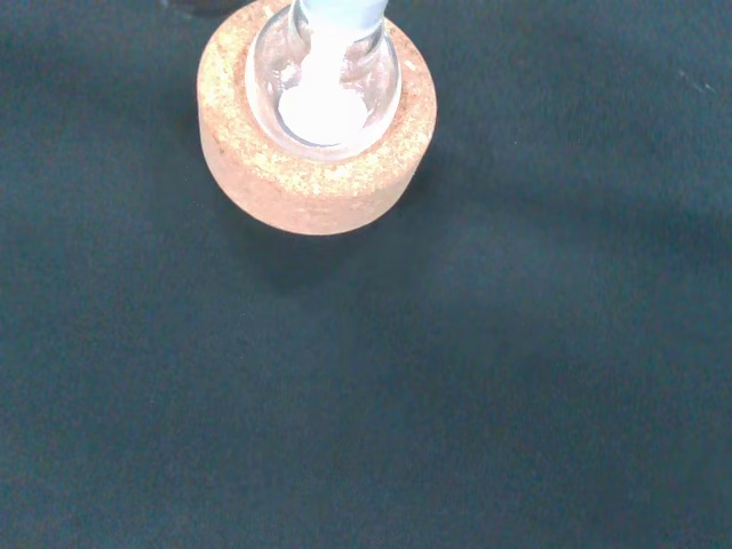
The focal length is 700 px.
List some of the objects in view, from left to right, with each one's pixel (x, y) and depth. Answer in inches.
1. round cork stand: [285, 191]; 8.6 in
2. clear glass flask: [323, 78]; 8.2 in

